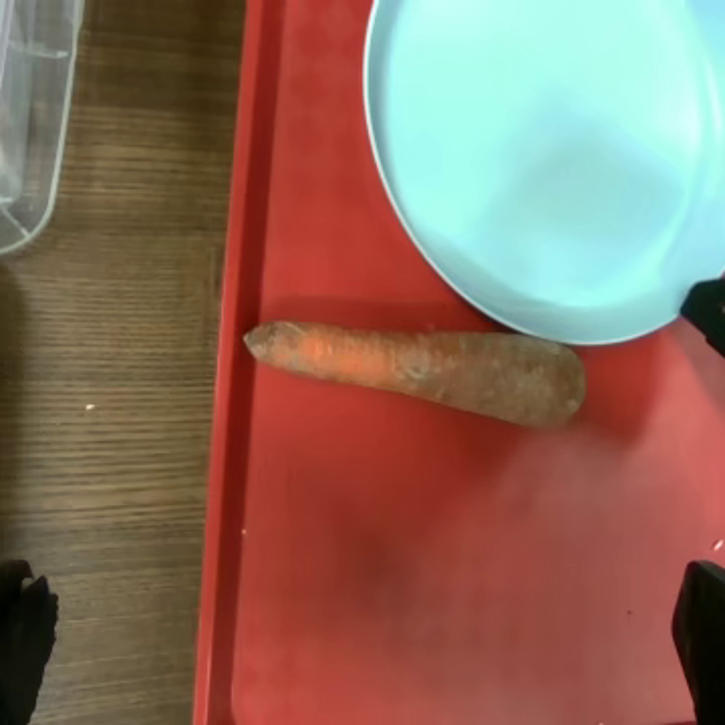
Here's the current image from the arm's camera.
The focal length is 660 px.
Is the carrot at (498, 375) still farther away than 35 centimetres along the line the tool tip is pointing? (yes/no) no
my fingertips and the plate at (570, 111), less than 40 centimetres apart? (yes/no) yes
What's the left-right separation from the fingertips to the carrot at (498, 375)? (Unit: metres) right: 0.050 metres
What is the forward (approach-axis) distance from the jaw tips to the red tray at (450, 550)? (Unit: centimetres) 13.7 centimetres
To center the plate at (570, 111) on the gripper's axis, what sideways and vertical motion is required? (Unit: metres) right: 0.087 metres and up: 0.048 metres
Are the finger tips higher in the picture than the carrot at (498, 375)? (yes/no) no
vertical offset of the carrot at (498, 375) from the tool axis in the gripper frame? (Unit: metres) down: 0.037 metres
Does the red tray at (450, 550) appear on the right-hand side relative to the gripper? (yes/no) yes
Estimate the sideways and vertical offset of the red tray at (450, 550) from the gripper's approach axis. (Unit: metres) right: 0.036 metres and down: 0.114 metres
